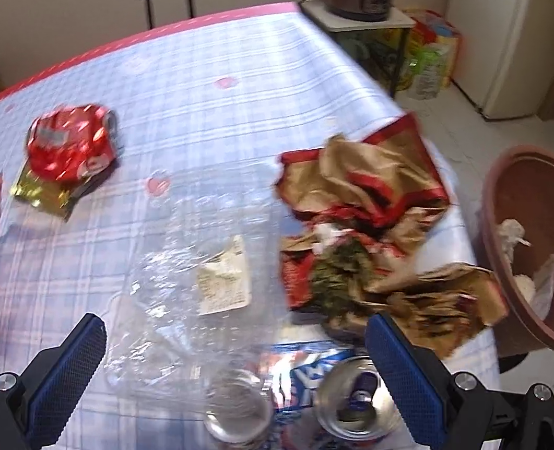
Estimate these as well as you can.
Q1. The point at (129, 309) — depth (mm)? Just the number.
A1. 229

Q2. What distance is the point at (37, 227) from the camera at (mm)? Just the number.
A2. 276

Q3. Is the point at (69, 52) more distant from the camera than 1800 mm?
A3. no

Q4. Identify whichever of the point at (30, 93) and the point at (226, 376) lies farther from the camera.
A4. point at (30, 93)

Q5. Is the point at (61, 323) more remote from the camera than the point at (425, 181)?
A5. yes

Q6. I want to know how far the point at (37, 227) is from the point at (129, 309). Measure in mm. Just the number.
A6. 161

